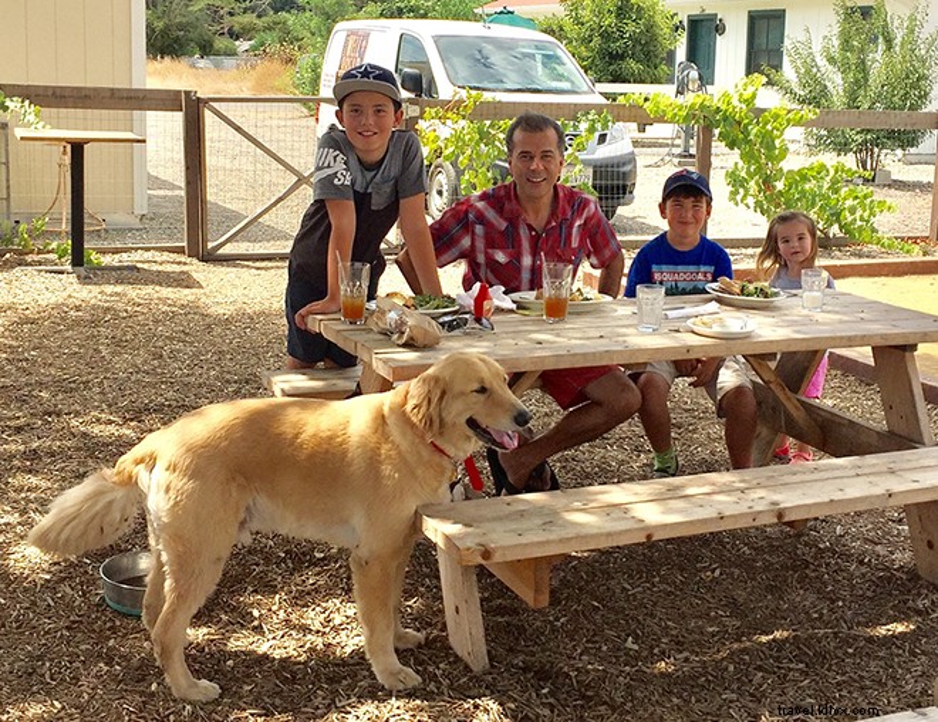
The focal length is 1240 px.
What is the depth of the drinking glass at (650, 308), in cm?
436.3
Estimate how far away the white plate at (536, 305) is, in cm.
465.6
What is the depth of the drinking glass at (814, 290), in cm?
485.5
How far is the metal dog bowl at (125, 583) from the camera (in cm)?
414.8
